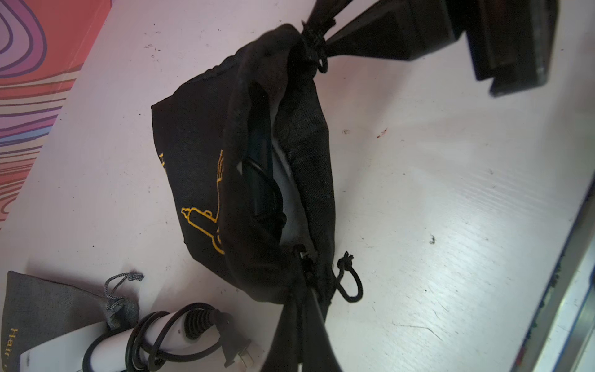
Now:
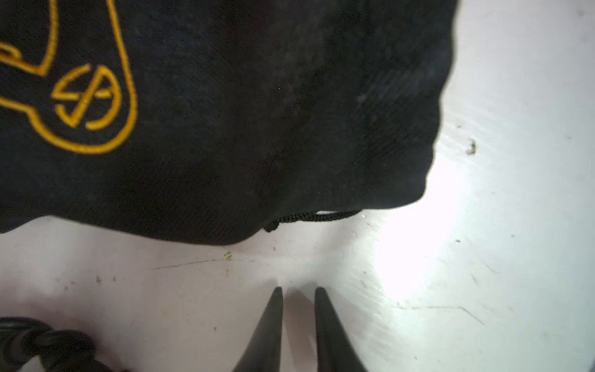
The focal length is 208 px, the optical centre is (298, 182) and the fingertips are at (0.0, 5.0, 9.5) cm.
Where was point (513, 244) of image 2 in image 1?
[457, 295]
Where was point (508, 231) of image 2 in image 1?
[454, 288]
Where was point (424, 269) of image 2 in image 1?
[407, 304]
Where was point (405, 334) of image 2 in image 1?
[396, 339]
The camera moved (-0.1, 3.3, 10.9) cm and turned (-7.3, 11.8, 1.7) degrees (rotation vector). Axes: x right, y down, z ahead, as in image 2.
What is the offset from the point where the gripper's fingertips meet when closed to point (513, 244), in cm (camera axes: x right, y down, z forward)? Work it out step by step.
Same point in image 1: (457, 295)
Lens distortion: small
With the camera's turn undone = (457, 295) rotated by (7.3, -11.8, -1.7) degrees = (394, 249)
Shift in x = 394 − 513 = -119 px
Pixels from centre = 394 − 298 = 96 px
Depth = (focal length × move right − pixels from centre × move ahead) ÷ shift = (208 × (-0.1) − 96 × 10.9) ÷ (-119) = (-20.8 − 1046.4) ÷ (-119) = -1067.2 ÷ (-119) = 9.0 cm
Right of the camera ≈ 9.3 cm
Down from the camera ≈ 2.5 cm
From the fingertips = (right, down, depth) − fingertips = (9.3, 2.5, 9.0) − (0.0, 5.0, 9.5) = (9.3, -2.5, -0.5) cm
Between the fingers? no
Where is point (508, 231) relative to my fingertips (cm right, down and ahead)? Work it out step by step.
Same point in image 1: (454, 288)
Lens distortion: small
With the camera's turn undone = (454, 288) rotated by (7.3, -11.8, -1.7) degrees = (392, 243)
Shift in x = 392 − 508 = -116 px
Pixels from centre = 392 − 298 = 94 px
Depth = (focal length × move right − pixels from centre × move ahead) ÷ shift = (208 × (-0.1) − 94 × 10.9) ÷ (-116) = (-20.8 − 1024.6) ÷ (-116) = -1045.4 ÷ (-116) = 9.0 cm
Right of the camera = (x − centre x) × depth ÷ focal length = (508 − 298) × 9.0 ÷ 208 = 9.1 cm
Down from the camera = (y − centre y) × depth ÷ focal length = (231 − 182) × 9.0 ÷ 208 = 2.1 cm
From the fingertips = (right, down, depth) − fingertips = (9.1, 2.1, 9.0) − (0.0, 5.0, 9.5) = (9.1, -2.9, -0.5) cm
Between the fingers? no
